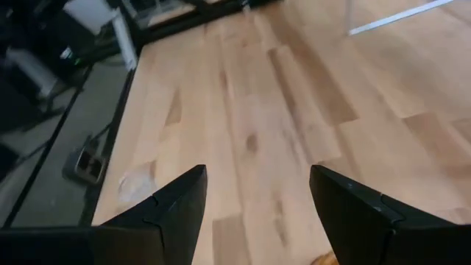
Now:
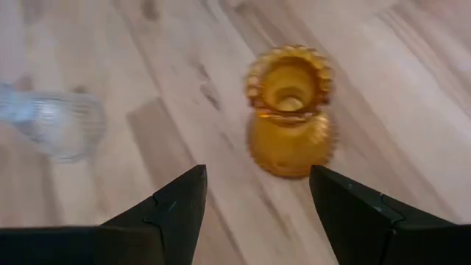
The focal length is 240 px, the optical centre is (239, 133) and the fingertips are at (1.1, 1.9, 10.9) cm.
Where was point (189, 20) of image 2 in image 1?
[278, 158]
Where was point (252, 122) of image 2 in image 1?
[313, 264]
